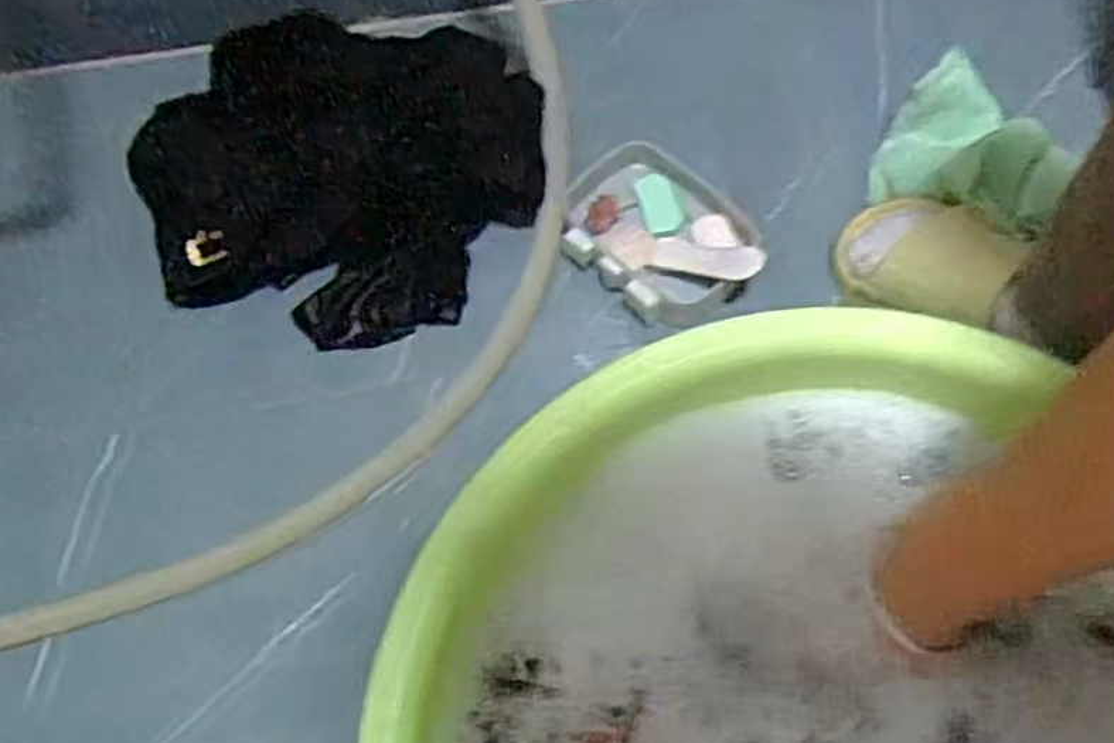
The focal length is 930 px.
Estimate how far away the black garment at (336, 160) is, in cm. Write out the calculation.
Edges: (127, 170), (545, 170)
Actual size ≈ 27.7 cm
Size in pixels = 545 - 127 = 418 px
Distance from the camera = focal length × actual size / size in pixels = 930 × 27.7 / 418 = 61.6 cm
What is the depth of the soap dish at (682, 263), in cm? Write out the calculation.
Edges: (583, 172), (734, 301)
Actual size ≈ 13.4 cm
Size in pixels = √((734 - 583)² + (301 - 172)²) = 199 px
Distance from the camera = focal length × actual size / size in pixels = 930 × 13.4 / 199 = 62.6 cm
